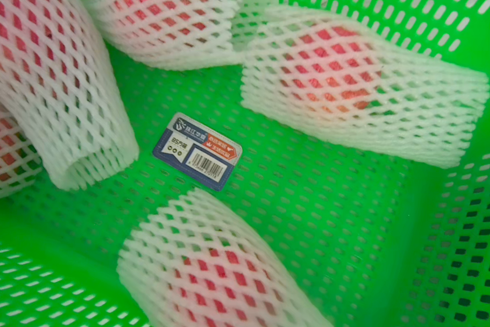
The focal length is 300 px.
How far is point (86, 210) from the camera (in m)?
0.20
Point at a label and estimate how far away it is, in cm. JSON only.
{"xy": [193, 147], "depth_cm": 20.6}
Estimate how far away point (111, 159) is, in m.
0.18
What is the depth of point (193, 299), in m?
0.13
